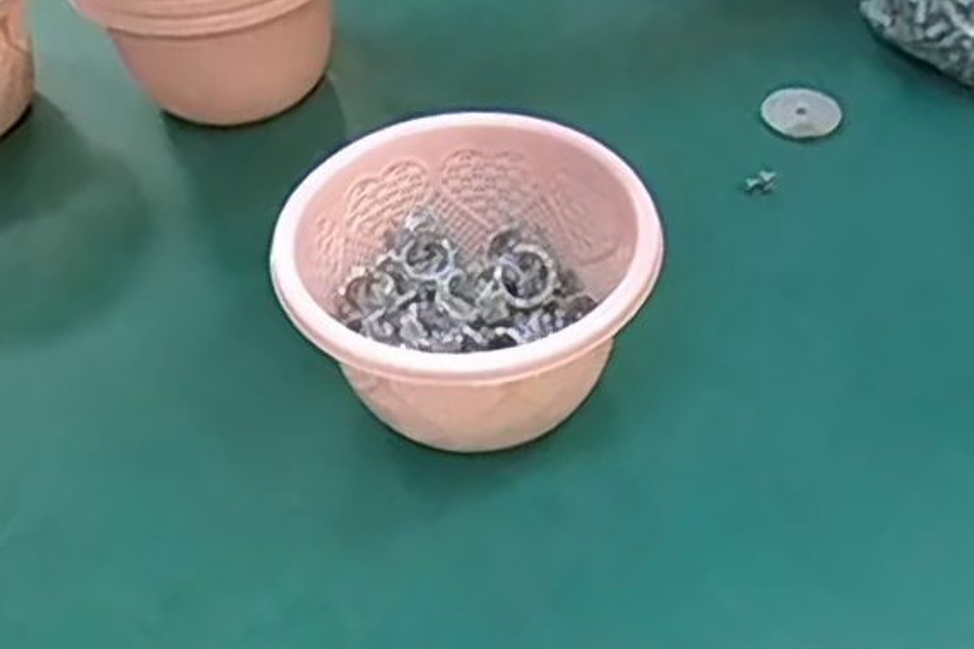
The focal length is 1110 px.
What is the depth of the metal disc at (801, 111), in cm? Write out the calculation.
Opposite edges: (760, 114), (842, 114)
Physical size ≈ 4.7 cm
Size in the image = 842 − 760 = 82 px
Distance = focal length × physical size / size in the image = 1110 × 4.7 / 82 = 63.6 cm
